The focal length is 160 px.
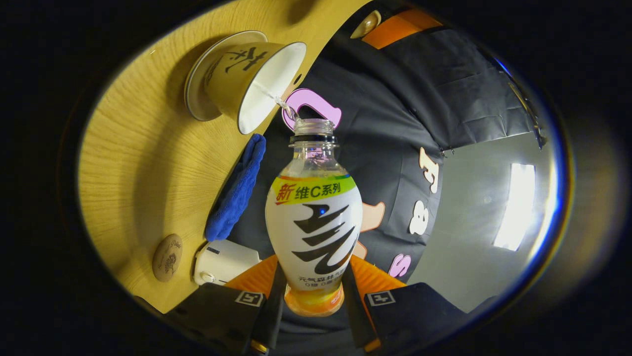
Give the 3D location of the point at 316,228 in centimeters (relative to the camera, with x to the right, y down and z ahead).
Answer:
(0.0, 2.9, 7.6)

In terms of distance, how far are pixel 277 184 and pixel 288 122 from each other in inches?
24.22

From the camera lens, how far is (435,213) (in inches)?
39.01

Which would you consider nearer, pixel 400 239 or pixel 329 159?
pixel 329 159

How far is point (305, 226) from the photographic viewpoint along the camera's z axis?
0.251 feet

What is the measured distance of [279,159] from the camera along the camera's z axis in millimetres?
679

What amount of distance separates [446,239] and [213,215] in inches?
70.47

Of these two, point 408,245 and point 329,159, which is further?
point 408,245

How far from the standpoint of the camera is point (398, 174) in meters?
0.85

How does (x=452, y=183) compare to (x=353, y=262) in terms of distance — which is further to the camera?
(x=452, y=183)

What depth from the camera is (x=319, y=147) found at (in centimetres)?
9.8

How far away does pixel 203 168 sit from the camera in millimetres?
219

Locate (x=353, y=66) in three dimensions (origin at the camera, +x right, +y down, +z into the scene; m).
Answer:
(0.199, -0.678, 0.636)

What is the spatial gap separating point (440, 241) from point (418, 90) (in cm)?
144.1

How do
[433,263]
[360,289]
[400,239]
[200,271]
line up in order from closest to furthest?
[360,289] → [200,271] → [400,239] → [433,263]

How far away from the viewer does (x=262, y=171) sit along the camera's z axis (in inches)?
25.66

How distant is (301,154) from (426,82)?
1.04 meters

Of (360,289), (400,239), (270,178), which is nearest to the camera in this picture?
(360,289)

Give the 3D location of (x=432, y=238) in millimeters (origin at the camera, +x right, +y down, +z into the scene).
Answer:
(1023, 590, 1023)

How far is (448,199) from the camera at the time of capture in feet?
3.59

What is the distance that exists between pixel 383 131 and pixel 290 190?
877mm

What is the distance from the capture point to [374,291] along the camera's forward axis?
0.223 ft

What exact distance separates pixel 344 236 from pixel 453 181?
1686 mm
